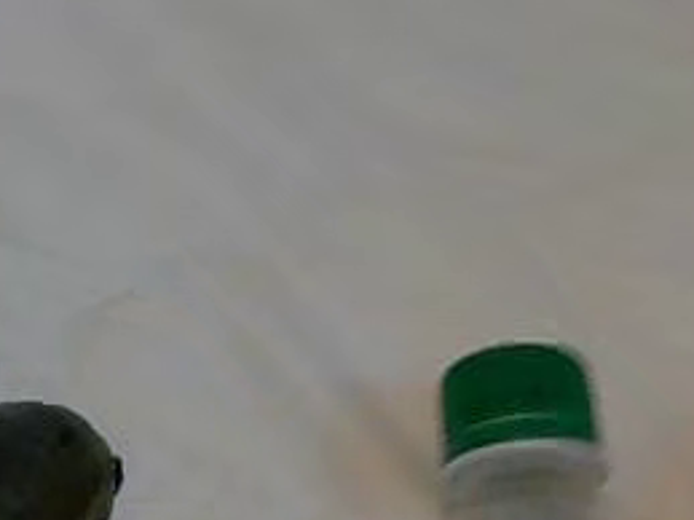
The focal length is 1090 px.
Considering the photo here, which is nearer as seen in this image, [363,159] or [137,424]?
[137,424]

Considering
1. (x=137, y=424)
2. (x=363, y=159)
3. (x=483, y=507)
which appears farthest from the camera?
(x=363, y=159)

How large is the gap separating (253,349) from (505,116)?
0.096 meters

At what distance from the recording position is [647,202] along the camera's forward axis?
270 mm

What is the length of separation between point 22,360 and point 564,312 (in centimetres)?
12.0

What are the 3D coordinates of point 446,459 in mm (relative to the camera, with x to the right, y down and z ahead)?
(17, 35, 189)

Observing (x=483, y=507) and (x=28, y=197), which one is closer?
(x=483, y=507)

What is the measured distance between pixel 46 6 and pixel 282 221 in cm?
9.5

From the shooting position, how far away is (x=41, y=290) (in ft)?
0.805

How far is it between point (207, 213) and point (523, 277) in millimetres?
76

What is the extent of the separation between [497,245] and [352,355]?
0.154 feet

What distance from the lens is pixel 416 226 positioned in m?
0.262

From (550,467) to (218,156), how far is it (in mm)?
127

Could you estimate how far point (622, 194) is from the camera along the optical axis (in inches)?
10.68

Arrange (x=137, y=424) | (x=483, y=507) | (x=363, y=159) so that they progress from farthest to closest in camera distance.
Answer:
(x=363, y=159), (x=137, y=424), (x=483, y=507)

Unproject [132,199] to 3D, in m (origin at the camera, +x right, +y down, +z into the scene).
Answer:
(-0.051, -0.014, 0.263)

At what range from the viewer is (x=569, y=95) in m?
0.292

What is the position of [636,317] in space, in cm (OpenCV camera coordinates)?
(6.7, 1.3, 24.8)

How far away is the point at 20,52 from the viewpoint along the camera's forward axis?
11.42 inches

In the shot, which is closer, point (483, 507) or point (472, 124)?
point (483, 507)

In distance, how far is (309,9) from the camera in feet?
1.004

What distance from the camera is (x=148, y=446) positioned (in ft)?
0.732

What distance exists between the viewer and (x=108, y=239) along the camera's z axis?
0.837ft
